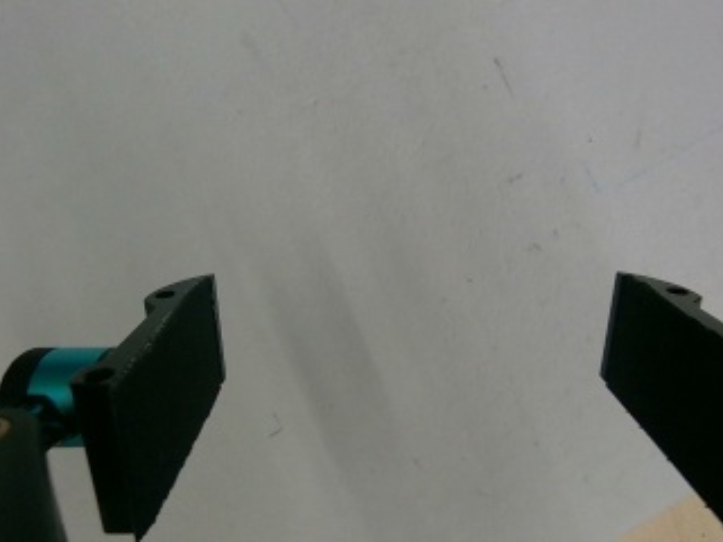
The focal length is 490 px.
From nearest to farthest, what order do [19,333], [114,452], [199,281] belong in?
[114,452] < [199,281] < [19,333]

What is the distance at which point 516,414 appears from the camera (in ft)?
0.60

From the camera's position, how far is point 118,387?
6.3 cm

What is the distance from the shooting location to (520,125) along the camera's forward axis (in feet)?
0.61

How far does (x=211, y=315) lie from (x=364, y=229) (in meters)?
0.09

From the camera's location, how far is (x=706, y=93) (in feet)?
0.63

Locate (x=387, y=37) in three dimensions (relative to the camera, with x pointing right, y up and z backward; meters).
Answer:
(0.010, 0.087, -0.181)

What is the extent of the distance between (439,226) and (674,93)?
109mm

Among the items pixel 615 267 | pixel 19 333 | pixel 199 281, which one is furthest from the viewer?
pixel 615 267

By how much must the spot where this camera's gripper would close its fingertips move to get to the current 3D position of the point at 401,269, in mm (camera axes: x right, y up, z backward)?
(6, 7, -68)

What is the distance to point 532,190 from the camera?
0.609 ft

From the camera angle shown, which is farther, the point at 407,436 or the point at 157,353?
the point at 407,436

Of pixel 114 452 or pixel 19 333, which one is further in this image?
pixel 19 333

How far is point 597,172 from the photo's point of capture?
0.19 m

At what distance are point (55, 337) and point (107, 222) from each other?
43 mm

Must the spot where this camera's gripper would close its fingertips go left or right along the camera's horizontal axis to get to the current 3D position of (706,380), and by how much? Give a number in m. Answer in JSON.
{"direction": "right", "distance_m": 0.044}

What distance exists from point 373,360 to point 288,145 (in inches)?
3.29

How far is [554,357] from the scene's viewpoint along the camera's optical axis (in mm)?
185

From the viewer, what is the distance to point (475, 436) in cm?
18.1

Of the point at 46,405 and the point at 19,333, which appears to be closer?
the point at 46,405

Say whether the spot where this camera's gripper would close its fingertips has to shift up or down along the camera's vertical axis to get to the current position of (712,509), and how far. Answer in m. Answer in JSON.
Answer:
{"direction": "down", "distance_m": 0.030}

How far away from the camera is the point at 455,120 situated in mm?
183

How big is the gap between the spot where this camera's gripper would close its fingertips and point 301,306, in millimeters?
71

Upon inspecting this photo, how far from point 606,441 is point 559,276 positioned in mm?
66

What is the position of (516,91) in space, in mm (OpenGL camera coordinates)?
(59, 68, -186)

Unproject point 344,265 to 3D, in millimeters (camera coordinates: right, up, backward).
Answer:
(-6, 2, -178)

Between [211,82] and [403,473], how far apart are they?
15.7cm
